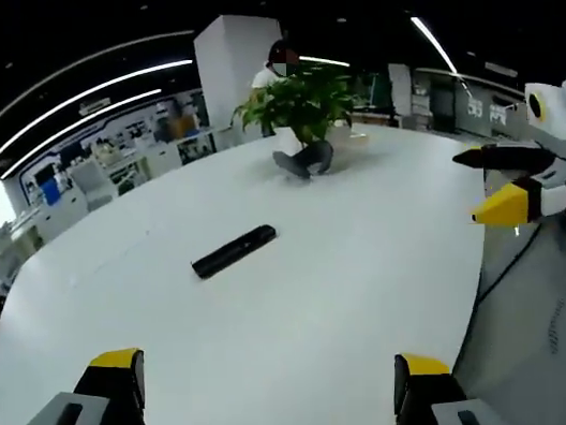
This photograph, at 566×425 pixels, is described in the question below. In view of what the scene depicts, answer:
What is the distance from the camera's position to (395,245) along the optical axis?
331mm

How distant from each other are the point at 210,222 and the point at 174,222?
11.1cm

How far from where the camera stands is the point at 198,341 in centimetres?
22.4

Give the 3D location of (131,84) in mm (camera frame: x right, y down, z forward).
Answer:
(-3250, -2987, 3590)

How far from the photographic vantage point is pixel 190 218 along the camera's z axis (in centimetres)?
51.0

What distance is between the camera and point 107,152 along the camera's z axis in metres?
3.129

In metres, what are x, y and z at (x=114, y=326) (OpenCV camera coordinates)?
(-0.258, 0.166, 0.241)

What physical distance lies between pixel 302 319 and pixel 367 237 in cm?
18.4

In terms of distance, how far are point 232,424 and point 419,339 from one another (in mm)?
213

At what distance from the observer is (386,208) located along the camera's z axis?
16.98 inches

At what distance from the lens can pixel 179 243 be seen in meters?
0.420

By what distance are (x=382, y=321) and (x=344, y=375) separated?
0.257 feet

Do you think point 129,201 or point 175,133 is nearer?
point 129,201

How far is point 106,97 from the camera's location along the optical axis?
3.348m

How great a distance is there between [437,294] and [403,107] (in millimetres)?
5254

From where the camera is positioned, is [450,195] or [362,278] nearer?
[362,278]

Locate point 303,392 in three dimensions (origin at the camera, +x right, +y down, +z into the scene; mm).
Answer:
(22, 166, 163)

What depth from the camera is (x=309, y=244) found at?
365 millimetres

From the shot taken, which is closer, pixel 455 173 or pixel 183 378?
pixel 183 378

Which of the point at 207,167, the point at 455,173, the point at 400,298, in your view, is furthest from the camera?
the point at 207,167

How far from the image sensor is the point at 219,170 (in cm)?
83.1

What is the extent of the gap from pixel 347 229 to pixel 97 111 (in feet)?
18.212

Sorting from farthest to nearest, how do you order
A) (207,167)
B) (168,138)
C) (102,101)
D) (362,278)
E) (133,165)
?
(102,101) > (168,138) > (133,165) > (207,167) > (362,278)
